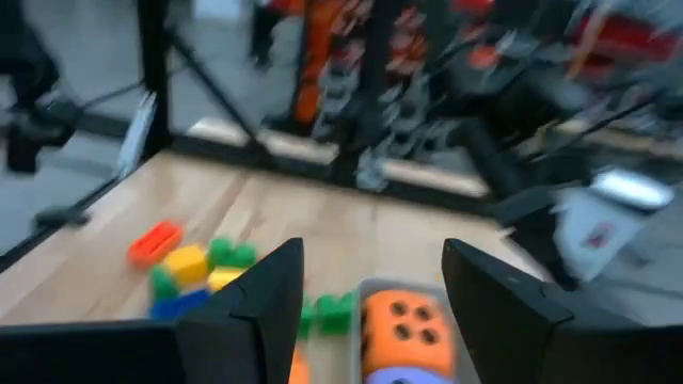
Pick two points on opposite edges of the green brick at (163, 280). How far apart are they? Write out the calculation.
True span ≈ 3.9 cm
Endpoints: (160, 265), (167, 300)
Apparent span = √((167 − 160)² + (300 − 265)²) = 36 px
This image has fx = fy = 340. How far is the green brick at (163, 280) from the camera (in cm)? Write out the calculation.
Depth = focal length × true span ÷ apparent span = 340 × 3.9 ÷ 36 = 36.8 cm
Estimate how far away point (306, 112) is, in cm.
268.9
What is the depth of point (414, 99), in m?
2.27
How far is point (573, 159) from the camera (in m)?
0.35
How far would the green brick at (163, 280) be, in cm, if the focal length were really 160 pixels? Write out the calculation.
Depth = focal length × true span ÷ apparent span = 160 × 3.9 ÷ 36 = 17.3 cm
